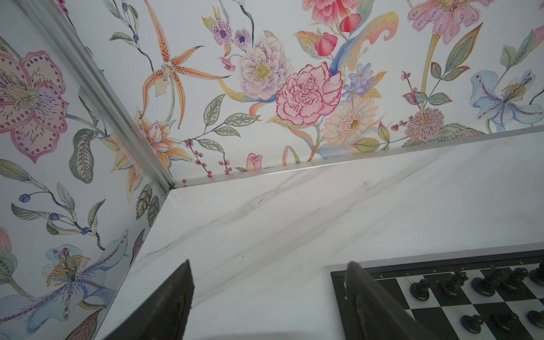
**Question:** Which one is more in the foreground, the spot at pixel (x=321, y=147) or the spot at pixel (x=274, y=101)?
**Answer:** The spot at pixel (x=274, y=101).

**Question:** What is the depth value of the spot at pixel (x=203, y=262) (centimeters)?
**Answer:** 36.5 cm.

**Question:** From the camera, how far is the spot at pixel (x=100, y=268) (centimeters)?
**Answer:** 38.8 cm.

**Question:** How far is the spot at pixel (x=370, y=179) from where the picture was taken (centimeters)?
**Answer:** 43.4 cm.

